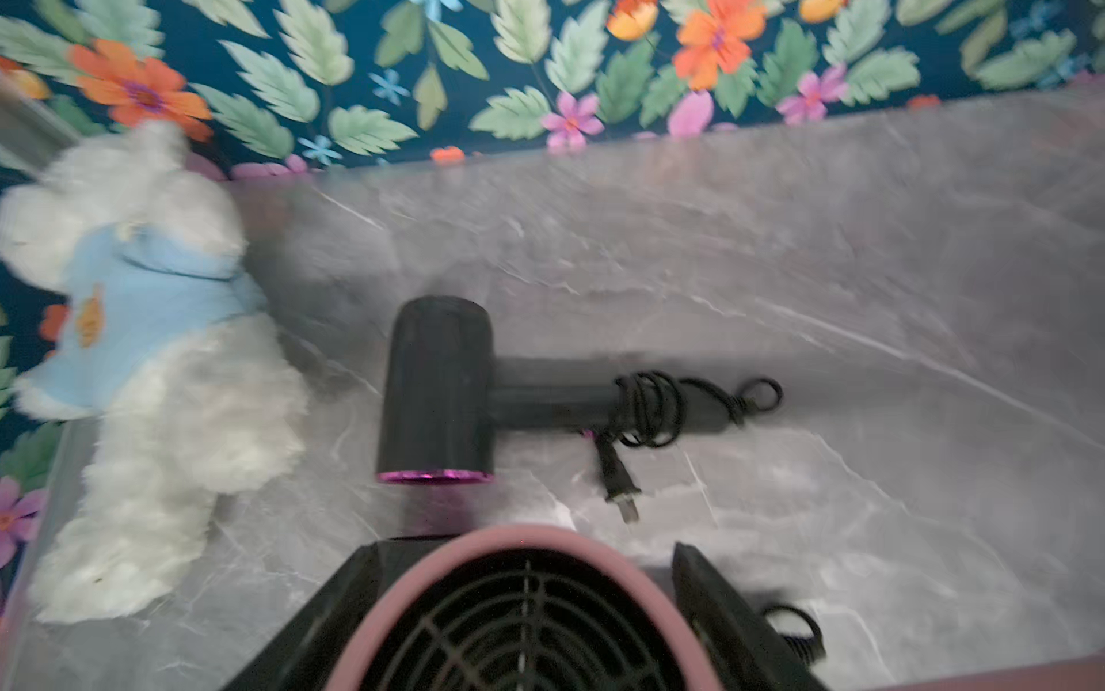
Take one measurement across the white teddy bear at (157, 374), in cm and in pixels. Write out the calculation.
Physical span ≈ 29.3 cm
Edge pixels: (135, 128), (176, 583)
Apparent span = sqrt((176 - 135)^2 + (583 - 128)^2) = 457 px
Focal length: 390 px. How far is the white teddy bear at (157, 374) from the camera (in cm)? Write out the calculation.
Distance from the camera = focal length * physical span / apparent span = 390 * 29.3 / 457 = 25.0 cm
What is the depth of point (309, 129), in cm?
36.4
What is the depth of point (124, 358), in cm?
23.4
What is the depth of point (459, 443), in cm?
22.8
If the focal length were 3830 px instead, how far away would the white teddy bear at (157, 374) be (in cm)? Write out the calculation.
Distance from the camera = focal length * physical span / apparent span = 3830 * 29.3 / 457 = 245.6 cm
